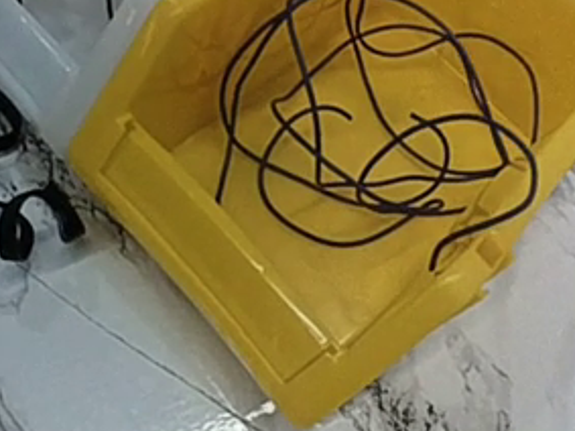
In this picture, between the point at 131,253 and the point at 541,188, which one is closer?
the point at 541,188

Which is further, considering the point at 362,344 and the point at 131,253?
the point at 131,253

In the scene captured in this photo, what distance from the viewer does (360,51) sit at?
29.6 cm

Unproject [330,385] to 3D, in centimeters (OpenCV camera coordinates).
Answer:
(1.3, 4.8, 19.7)

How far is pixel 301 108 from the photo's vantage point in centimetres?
28.3

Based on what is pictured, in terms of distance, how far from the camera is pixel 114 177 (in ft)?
0.71

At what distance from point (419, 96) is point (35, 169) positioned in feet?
0.53

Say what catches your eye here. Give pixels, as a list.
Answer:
- coiled black cable [374,120]

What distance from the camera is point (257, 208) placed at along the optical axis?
0.854 feet

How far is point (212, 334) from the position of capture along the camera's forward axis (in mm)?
239

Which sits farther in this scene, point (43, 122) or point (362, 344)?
point (43, 122)

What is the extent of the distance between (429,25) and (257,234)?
0.399ft

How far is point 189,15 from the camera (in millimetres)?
200

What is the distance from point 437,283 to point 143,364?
0.10 meters

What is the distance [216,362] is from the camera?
0.772 ft

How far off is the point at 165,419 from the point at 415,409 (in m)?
0.09

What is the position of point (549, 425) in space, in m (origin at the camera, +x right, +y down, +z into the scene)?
(0.103, 0.079, 0.250)

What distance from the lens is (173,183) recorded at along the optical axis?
0.21 metres
